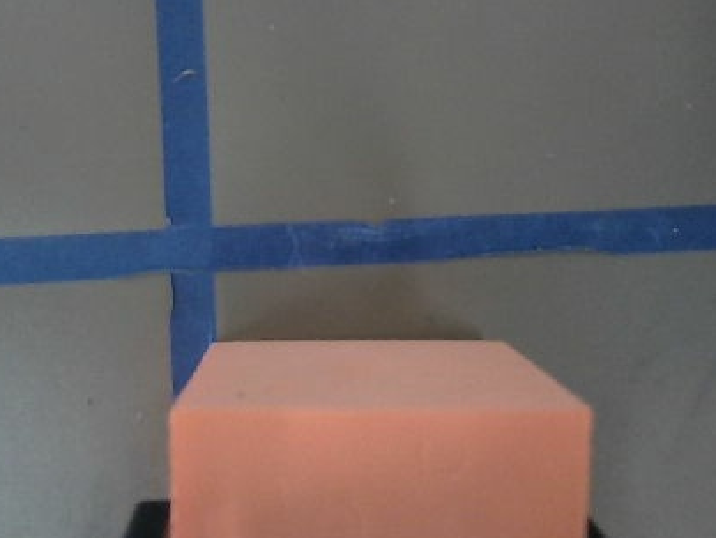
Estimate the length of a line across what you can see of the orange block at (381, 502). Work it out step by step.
Actual size: about 6.1 cm
Opposite edges: (172, 502), (587, 502)
Apparent size = 587 - 172 = 415 px
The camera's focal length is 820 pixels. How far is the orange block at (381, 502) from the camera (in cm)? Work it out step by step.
Depth = focal length * actual size / apparent size = 820 * 6.1 / 415 = 12.1 cm
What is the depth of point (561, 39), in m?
0.178
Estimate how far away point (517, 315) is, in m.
0.181
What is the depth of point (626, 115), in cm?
17.9
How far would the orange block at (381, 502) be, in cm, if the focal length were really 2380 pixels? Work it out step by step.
Depth = focal length * actual size / apparent size = 2380 * 6.1 / 415 = 35.0 cm
